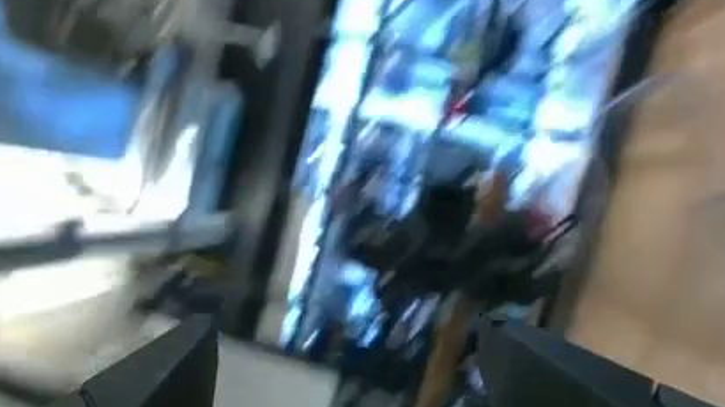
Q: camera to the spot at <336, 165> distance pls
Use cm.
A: About 326.6 centimetres.
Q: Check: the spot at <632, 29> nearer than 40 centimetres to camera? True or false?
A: False.
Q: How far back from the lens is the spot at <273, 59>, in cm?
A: About 332.7 centimetres.
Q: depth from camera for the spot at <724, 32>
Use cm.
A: About 56.2 centimetres.
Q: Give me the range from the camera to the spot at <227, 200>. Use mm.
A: About 3216 millimetres.
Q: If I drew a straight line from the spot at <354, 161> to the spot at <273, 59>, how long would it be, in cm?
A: About 75.4 centimetres.
